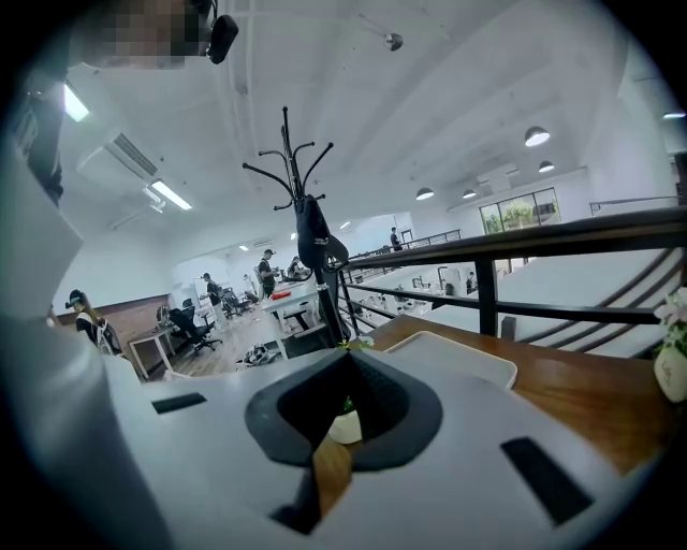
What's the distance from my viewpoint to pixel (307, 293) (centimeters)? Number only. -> 203.3
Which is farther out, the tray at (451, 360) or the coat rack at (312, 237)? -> coat rack
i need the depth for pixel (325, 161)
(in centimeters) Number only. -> 344.0
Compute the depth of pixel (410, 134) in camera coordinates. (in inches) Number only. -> 113.9
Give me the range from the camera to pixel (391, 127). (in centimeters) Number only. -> 267.6
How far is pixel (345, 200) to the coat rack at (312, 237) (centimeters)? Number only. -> 401.3
